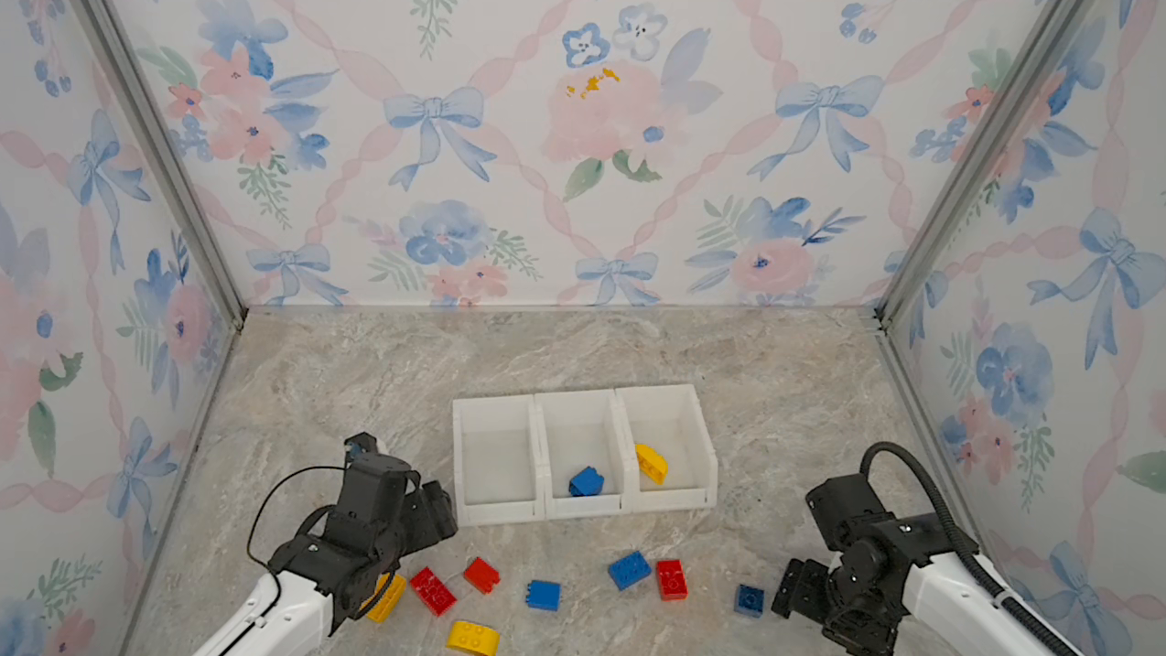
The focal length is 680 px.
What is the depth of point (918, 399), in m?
1.17
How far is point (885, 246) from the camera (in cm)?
115.8
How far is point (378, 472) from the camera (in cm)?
64.6
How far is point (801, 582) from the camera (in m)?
0.76
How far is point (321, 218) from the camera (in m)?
1.12
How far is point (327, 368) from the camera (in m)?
1.15
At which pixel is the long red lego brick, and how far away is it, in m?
(435, 593), 0.886 m
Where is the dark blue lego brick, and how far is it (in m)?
(750, 601), 0.883 m
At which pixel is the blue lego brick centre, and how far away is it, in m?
(540, 595), 0.908 m
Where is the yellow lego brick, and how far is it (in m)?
(484, 639), 0.858 m
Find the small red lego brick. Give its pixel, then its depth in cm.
(478, 572), 92.1 cm
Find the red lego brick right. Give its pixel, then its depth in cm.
(670, 573), 91.2 cm
